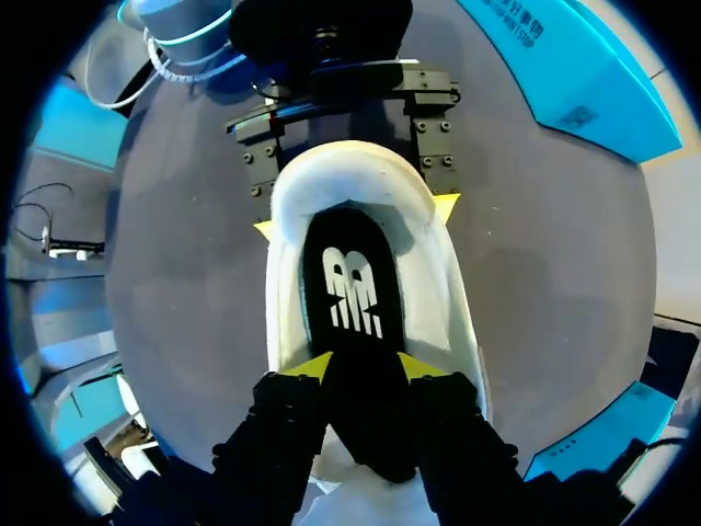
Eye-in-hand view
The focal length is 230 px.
Operator: quick check: the shoe near (288, 275) or the surface at (480, 150) closer to cam?
Robot: the shoe near (288, 275)
Operator: Work out how far the surface at (516, 286) is from the camera's viewpoint.
Robot: 16.6 centimeters
Operator: Can you tell me which is farther away, the surface at (214, 388) or the surface at (271, 109)?
Robot: the surface at (214, 388)
Operator: So how far is the black insole near (353, 275) from the shoe near (288, 275)?
Robot: 3.1 centimeters
Operator: The black insole near (353, 275) is how far from the camera?
Robot: 11.0 centimeters
